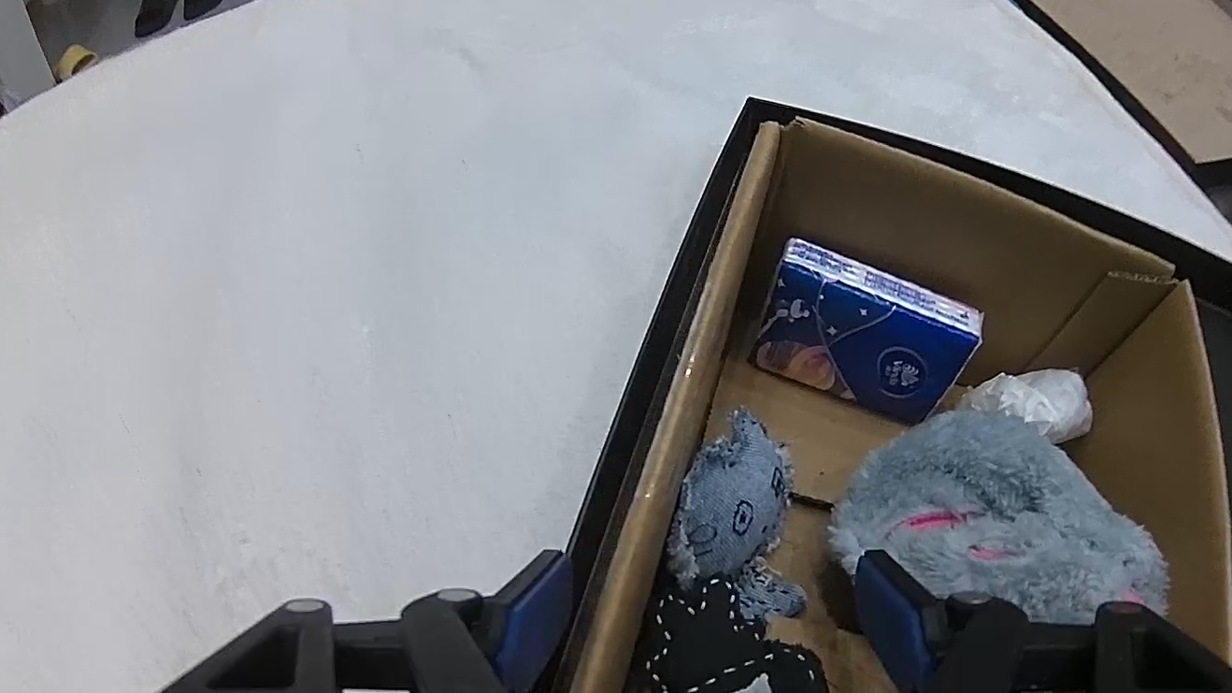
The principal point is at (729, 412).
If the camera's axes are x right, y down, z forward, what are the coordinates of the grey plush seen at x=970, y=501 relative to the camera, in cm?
(7.1, 2.9, 18.1)
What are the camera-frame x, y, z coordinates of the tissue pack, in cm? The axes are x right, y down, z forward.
(4.3, -2.2, 22.5)
